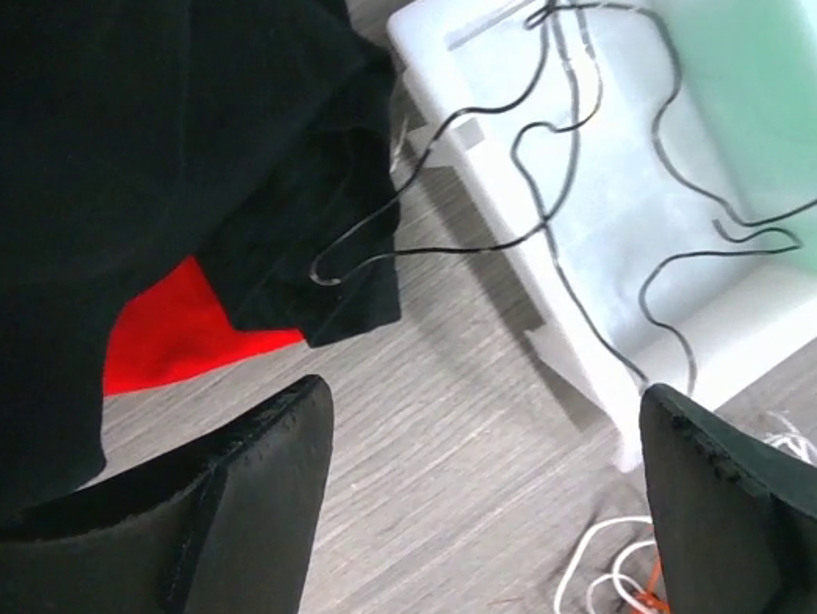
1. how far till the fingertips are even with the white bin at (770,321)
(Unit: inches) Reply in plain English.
Measured along the approach axis, the fingertips are short of the white bin at (770,321) by 3.3 inches.
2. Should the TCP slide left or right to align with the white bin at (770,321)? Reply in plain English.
Relative to my fingers, the white bin at (770,321) is on my right.
